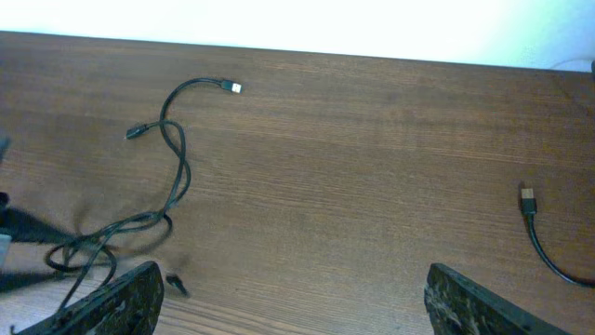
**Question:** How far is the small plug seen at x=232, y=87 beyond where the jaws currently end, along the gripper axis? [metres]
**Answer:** 0.404 m

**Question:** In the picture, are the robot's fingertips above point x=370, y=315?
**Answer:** yes

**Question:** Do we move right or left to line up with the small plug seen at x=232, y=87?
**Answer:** left

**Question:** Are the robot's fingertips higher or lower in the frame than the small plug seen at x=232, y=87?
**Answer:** lower

